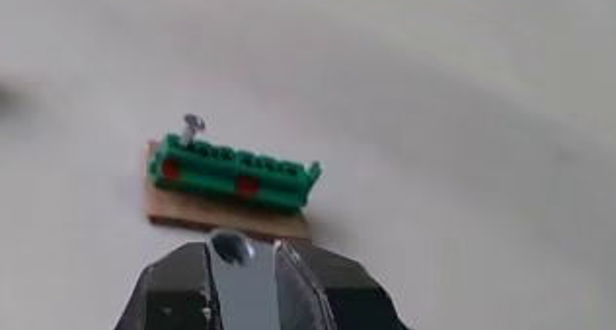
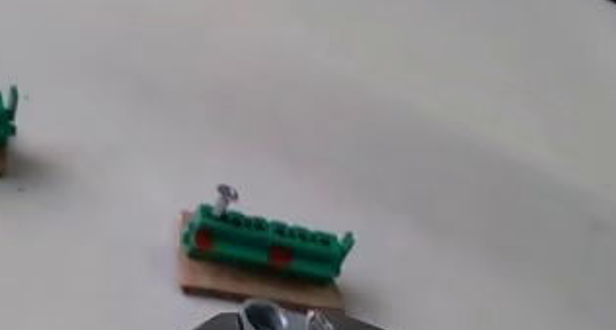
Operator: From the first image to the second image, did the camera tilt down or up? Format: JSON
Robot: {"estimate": "up"}
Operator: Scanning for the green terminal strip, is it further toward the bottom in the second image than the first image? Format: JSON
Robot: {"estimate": "yes"}
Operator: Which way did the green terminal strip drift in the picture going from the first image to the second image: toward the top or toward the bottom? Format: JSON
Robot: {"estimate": "toward the bottom"}
